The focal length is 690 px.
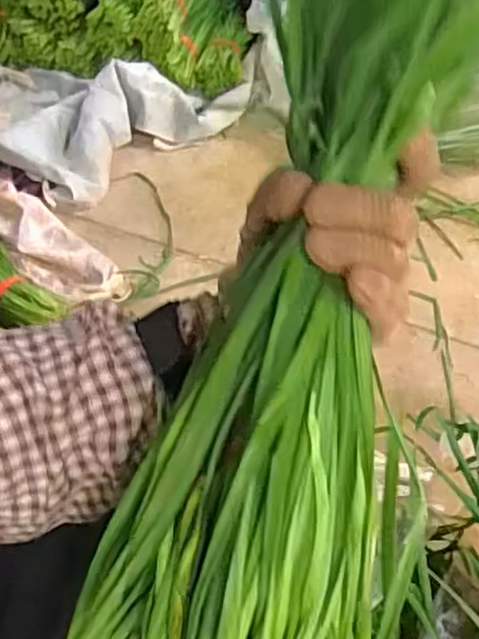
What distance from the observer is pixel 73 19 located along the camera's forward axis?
4.816 feet

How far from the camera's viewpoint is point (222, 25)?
5.245ft

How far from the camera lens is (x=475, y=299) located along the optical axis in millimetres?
1232

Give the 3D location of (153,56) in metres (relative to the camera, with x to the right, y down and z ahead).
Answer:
(-0.179, -0.525, 1.456)

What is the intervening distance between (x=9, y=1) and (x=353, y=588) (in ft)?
4.906

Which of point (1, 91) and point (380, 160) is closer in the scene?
point (380, 160)

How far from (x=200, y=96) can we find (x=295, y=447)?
1337 mm

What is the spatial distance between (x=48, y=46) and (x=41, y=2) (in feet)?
0.263

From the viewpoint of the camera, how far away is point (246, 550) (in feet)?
0.907

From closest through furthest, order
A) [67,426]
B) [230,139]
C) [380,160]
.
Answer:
[380,160] < [67,426] < [230,139]

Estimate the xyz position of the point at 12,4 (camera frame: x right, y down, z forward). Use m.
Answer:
(-0.470, -0.637, 1.464)

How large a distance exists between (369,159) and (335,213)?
0.030m

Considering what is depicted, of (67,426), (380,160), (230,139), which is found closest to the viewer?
(380,160)

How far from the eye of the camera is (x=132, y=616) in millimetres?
338

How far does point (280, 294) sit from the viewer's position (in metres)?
0.306

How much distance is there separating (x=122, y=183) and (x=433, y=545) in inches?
35.63

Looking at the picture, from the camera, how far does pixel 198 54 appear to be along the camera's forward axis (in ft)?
4.846

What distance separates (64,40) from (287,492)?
4.648 feet

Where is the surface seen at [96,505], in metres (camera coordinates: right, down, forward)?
(-0.084, 0.110, 0.389)

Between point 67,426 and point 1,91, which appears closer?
point 67,426

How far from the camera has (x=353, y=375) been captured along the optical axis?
31.2 centimetres

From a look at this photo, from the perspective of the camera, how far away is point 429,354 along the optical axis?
1156 mm
